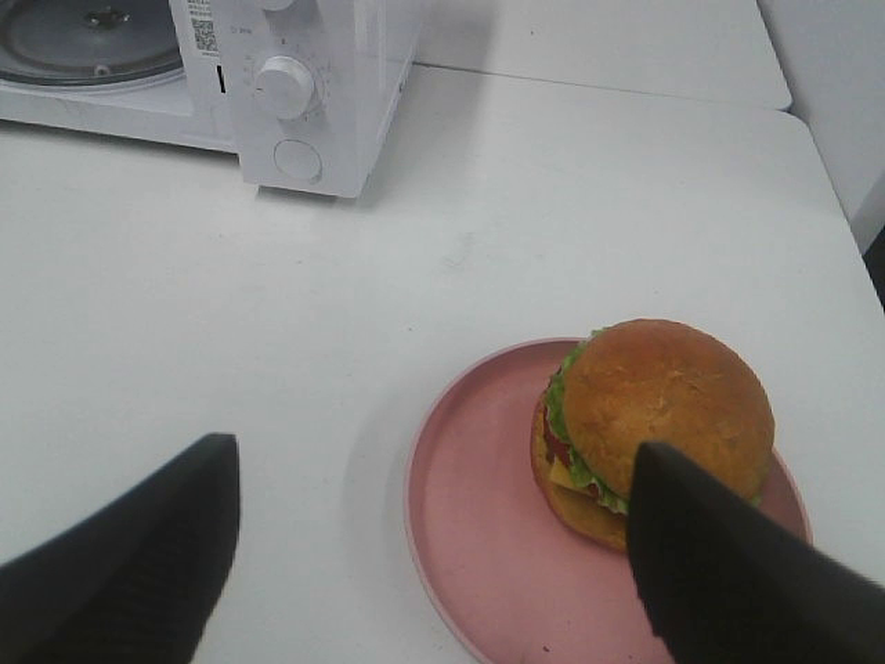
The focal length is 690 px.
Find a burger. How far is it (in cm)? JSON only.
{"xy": [650, 429], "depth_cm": 28.9}
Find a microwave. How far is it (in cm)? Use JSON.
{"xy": [296, 83], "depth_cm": 44.6}
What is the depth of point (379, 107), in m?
0.54
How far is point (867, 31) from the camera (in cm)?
57.1
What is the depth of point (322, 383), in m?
0.43
